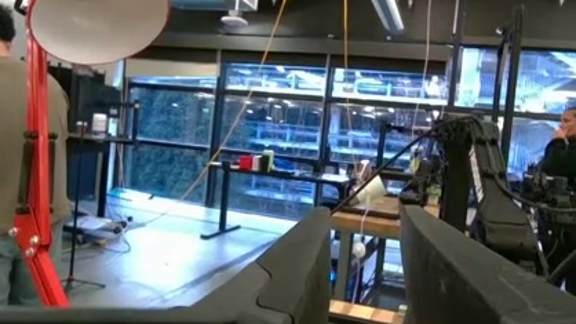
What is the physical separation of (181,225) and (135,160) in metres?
1.101

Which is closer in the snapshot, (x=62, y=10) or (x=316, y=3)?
(x=62, y=10)

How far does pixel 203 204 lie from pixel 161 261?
4.901ft

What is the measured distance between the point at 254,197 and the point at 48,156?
4.629 meters

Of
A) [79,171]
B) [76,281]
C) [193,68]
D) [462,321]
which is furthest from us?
[193,68]

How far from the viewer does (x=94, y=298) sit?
118.87 inches

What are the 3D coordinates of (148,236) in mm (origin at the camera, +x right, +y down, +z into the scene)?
(-1377, 738, 4600)

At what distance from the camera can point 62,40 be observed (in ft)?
1.501

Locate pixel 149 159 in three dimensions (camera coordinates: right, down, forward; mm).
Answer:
(-1665, -36, 5594)

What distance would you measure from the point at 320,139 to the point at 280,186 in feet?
2.254

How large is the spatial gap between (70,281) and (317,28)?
3.497 m

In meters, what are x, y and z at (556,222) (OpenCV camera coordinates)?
(1.253, 0.286, 1.979)

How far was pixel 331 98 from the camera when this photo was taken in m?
4.988

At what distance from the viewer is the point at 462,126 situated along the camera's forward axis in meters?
0.694

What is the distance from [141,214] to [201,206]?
2.211 feet

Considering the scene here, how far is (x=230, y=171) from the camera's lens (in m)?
4.894

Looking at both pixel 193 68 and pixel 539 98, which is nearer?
pixel 539 98

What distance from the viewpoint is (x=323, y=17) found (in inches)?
198.85

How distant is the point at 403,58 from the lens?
4.785 m

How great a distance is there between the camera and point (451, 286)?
0.074 m

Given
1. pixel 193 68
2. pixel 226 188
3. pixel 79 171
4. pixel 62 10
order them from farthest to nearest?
pixel 193 68 → pixel 226 188 → pixel 79 171 → pixel 62 10

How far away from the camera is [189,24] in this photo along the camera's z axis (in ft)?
18.174

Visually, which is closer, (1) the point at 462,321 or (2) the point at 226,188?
(1) the point at 462,321
